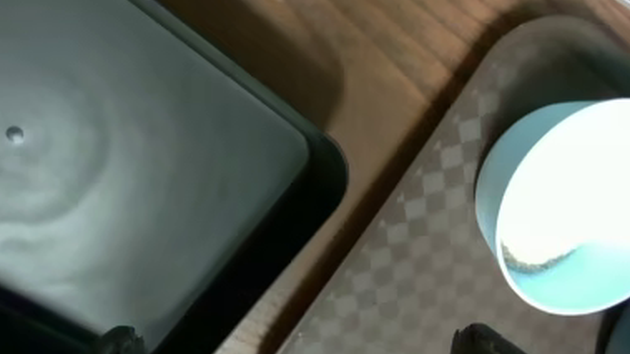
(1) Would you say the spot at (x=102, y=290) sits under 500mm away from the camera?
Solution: yes
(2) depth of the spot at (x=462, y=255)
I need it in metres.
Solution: 0.330m
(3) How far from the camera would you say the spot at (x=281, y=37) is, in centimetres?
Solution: 26.5cm
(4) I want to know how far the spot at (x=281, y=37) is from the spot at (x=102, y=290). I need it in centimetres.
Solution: 16.3cm
